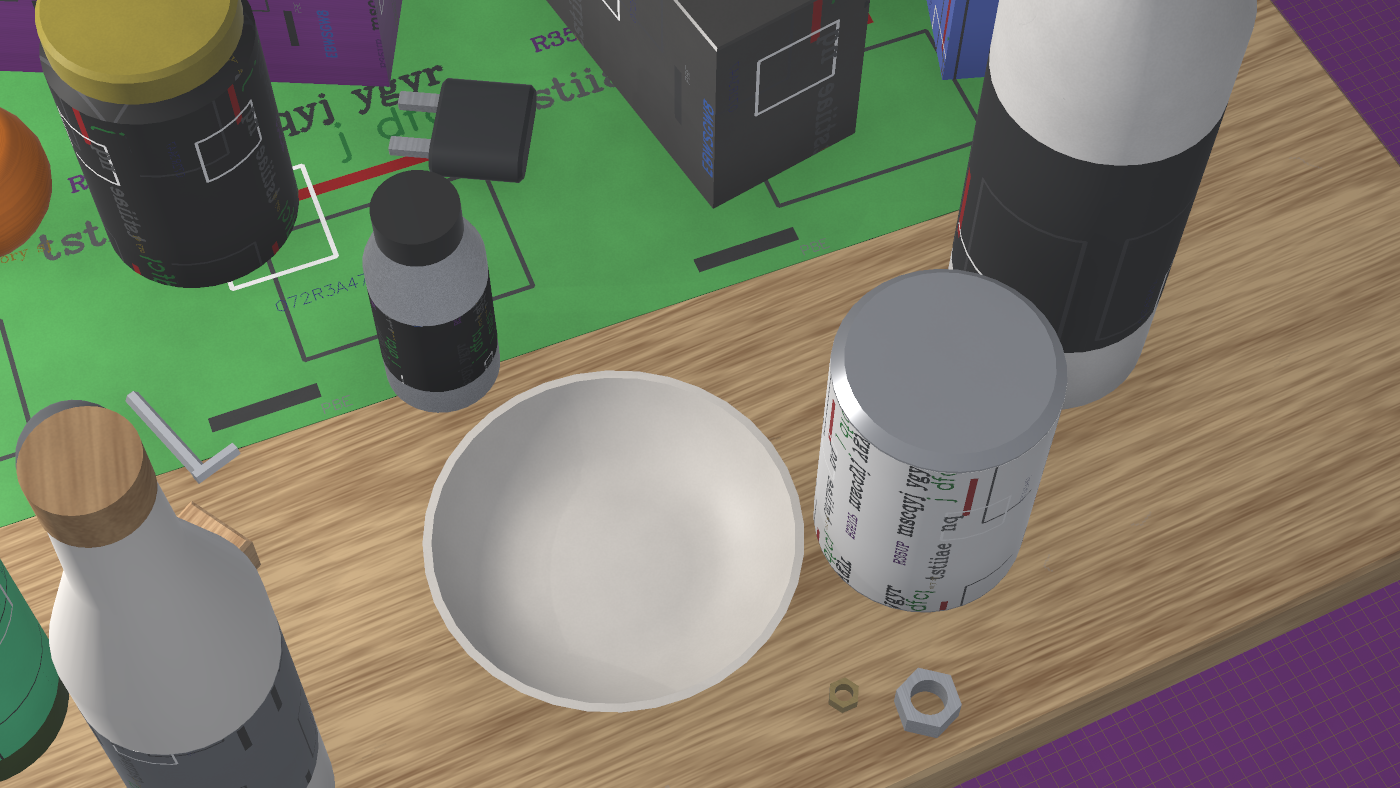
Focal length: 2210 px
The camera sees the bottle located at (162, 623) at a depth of 57.4 cm.
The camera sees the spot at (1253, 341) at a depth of 82.1 cm.
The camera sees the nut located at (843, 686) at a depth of 74.7 cm.
